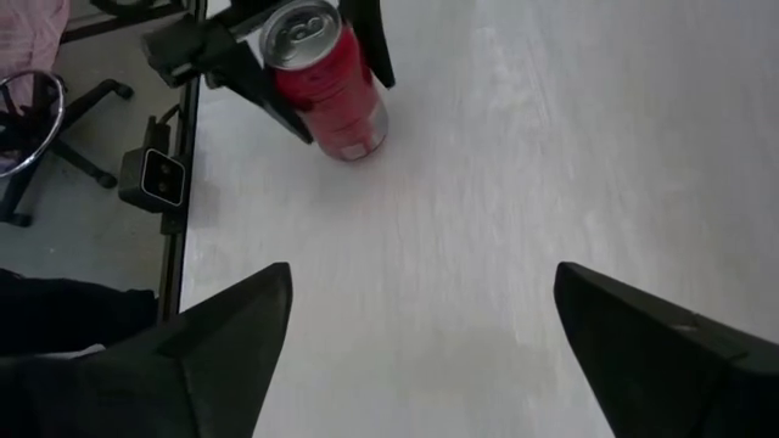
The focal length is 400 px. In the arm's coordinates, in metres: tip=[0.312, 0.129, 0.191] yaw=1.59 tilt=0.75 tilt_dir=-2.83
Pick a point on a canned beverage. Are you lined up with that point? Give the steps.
Canned beverage: pixel (309, 44)
Going straight down, the gripper lands at: (475, 336)
Offset right in the image ≈ -0.079 m
Offset up in the image ≈ 0.165 m
Image right, in the arm's axes = (cos(yaw), sin(yaw)) = (cos(1.59), sin(1.59)) = (-0.019, 1.000)
Image up, in the arm's axes = (-sin(yaw), cos(yaw)) = (-1.000, -0.019)
Move = offset right · image right + offset up · image up = -0.079 · (-0.019, 1.000) + 0.165 · (-1.000, -0.019) = (-0.163, -0.082) m
New position = tip + move = (0.312, 0.129) + (-0.163, -0.082) = (0.149, 0.047) m
Distance to move = √((-0.163)² + (-0.082)²) = 0.182 m
Lined up (within 0.02 m)? 0.182 ≥ 0.02, so no
